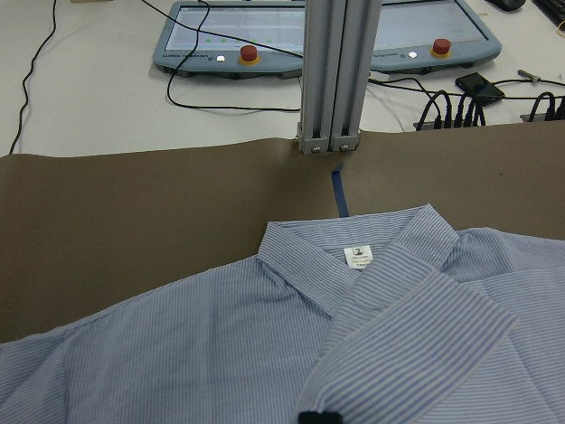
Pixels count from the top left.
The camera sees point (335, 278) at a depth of 38 centimeters.
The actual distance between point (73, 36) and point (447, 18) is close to 73 centimeters.
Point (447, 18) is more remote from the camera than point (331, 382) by 62 centimeters.
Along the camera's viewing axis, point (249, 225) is 42 centimeters out.
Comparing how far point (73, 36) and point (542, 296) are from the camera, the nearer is point (542, 296).
